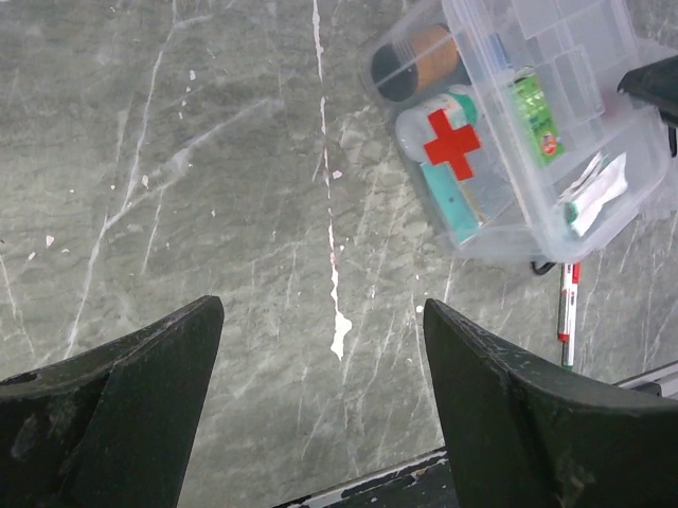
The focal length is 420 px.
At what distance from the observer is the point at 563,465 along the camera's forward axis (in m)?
0.06

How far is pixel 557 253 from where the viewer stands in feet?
0.89

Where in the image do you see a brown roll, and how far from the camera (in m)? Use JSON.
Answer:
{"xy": [413, 58], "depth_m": 0.306}

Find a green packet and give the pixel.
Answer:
(530, 106)

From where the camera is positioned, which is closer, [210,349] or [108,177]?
[210,349]

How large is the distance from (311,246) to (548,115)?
0.20m

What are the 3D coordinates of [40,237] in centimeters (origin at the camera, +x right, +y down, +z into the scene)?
(-18.0, -1.2, 24.9)

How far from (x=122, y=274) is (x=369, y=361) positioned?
203 mm

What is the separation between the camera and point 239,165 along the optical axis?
30.5cm

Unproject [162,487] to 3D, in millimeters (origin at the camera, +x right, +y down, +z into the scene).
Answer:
(-42, 56, 99)

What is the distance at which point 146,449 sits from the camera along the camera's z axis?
0.296 feet

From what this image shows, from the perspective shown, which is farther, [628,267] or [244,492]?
[628,267]

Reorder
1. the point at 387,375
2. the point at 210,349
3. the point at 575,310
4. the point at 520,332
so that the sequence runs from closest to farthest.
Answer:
the point at 210,349
the point at 387,375
the point at 520,332
the point at 575,310

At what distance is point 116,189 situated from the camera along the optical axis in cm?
26.8

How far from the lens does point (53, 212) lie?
9.91 inches

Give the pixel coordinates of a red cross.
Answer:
[451,143]

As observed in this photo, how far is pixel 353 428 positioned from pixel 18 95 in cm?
33.0

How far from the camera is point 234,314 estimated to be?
0.989 feet

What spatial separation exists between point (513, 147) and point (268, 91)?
18.2cm

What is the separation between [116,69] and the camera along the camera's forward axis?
0.27 metres
